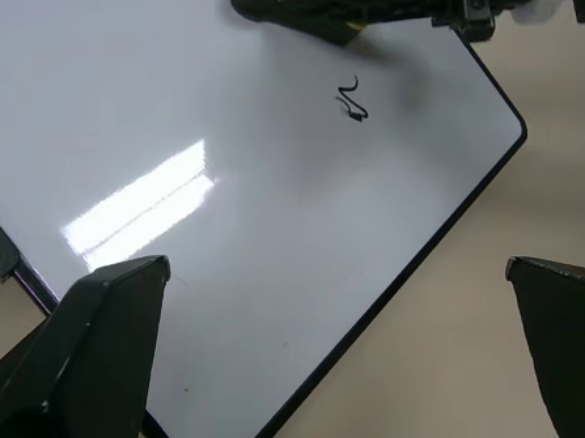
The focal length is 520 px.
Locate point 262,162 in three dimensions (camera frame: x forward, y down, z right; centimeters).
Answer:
(20.5, -2.2, -1.2)

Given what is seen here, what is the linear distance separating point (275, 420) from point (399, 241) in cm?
9.7

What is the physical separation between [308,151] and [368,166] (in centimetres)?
3.2

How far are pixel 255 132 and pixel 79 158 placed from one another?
0.070 m

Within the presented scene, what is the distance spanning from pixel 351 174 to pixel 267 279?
0.066 metres

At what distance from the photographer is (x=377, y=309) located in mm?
212

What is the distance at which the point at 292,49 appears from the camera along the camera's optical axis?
0.764ft

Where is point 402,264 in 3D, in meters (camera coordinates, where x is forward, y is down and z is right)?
(0.226, 0.020, 0.048)

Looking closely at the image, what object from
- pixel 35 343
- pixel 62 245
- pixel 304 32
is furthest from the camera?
pixel 304 32

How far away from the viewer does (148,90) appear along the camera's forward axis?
0.189 meters

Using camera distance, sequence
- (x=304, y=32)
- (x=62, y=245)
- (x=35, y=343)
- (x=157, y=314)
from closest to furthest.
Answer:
1. (x=35, y=343)
2. (x=157, y=314)
3. (x=62, y=245)
4. (x=304, y=32)

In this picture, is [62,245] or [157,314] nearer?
[157,314]

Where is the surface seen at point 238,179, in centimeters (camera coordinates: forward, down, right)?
(19.7, -1.5, -2.0)

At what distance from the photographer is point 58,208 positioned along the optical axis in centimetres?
15.9

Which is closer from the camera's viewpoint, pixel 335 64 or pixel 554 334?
pixel 554 334

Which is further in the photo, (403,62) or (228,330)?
(403,62)

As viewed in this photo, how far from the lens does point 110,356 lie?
7.3cm

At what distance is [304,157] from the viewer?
0.217m

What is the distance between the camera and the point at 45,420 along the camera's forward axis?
0.190ft

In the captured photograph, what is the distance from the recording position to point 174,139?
188 mm

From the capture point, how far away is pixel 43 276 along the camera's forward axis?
150mm

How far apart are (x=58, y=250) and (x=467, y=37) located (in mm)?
172

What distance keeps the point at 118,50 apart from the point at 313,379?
139 millimetres
